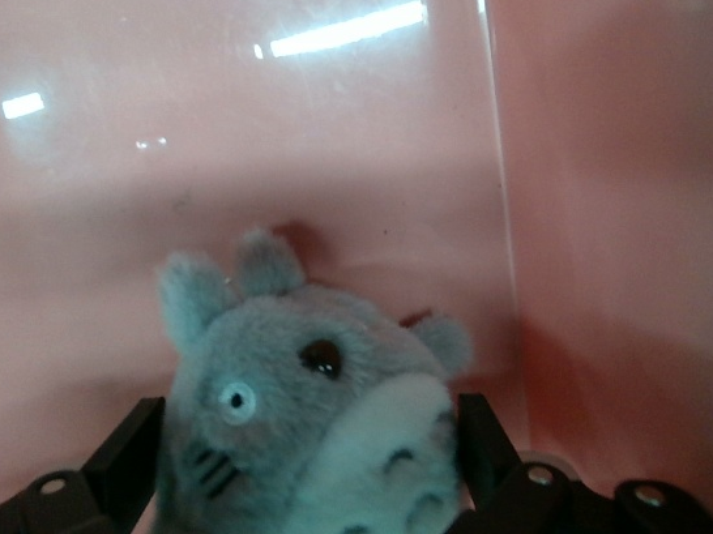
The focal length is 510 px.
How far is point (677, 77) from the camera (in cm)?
8.0
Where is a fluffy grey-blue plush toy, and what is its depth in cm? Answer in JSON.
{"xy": [310, 417], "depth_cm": 11.5}
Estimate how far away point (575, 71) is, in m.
0.108
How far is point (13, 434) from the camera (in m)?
0.182
